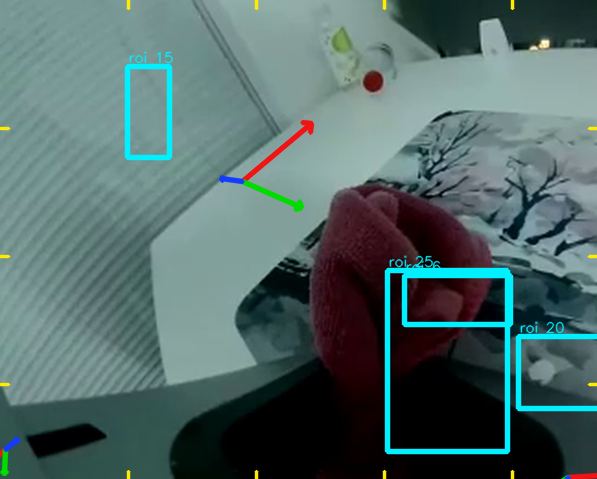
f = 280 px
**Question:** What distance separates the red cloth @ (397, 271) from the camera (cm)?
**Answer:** about 8.0 cm

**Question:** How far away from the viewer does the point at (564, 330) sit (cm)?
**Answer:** about 8.4 cm

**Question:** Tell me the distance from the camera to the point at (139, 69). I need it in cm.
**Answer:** about 42.9 cm

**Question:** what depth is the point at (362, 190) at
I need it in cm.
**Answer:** about 10.0 cm

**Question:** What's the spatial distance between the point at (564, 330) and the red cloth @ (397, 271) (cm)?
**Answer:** about 8.9 cm

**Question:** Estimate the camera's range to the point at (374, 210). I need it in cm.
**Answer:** about 8.7 cm

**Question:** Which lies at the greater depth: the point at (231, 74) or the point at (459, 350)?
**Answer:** the point at (231, 74)

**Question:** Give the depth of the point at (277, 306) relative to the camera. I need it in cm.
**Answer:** about 20.5 cm

